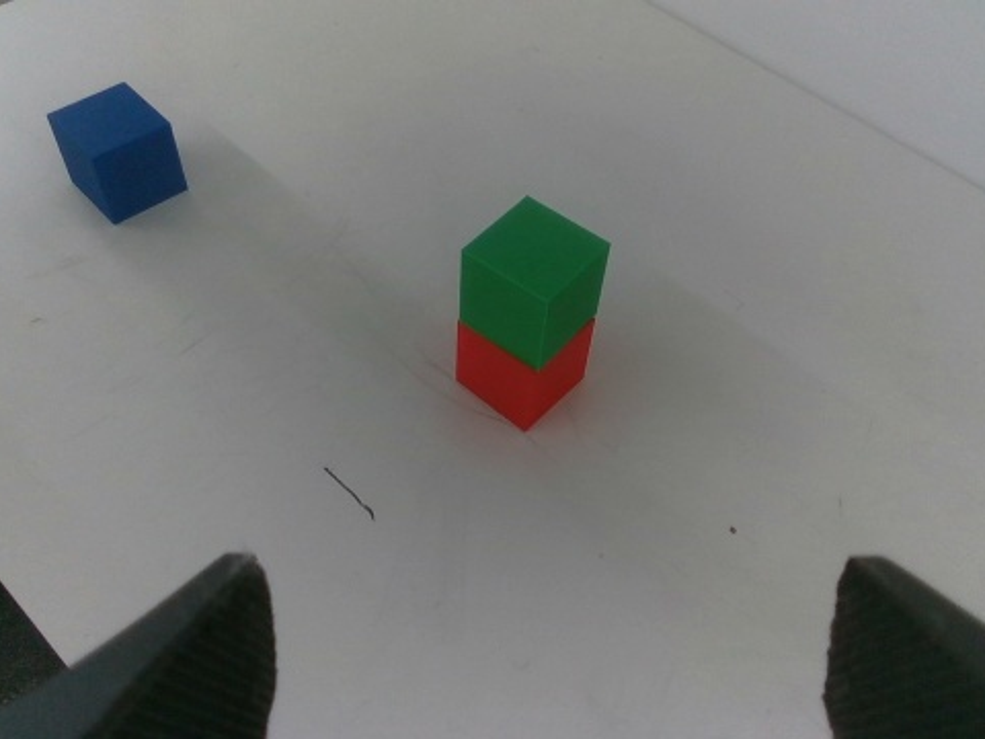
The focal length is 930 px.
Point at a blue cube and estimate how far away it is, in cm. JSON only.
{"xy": [120, 148], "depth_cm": 52.1}
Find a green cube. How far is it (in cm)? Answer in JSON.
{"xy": [532, 278], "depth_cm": 40.8}
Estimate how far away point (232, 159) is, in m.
0.587
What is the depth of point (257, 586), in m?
0.110
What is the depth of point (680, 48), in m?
0.681
